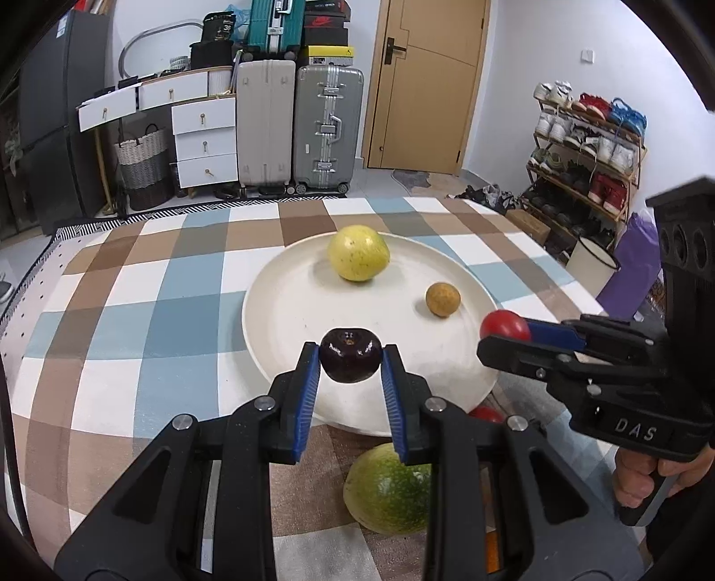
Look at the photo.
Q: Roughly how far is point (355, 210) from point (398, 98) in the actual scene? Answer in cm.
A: Roughly 181 cm in a straight line.
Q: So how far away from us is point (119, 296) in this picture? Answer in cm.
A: Roughly 20 cm from the viewpoint.
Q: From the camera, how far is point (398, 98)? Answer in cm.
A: 166 cm.
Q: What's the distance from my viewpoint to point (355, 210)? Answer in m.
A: The depth is 0.37 m.
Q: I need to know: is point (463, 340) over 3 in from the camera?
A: yes
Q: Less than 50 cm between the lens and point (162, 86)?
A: no
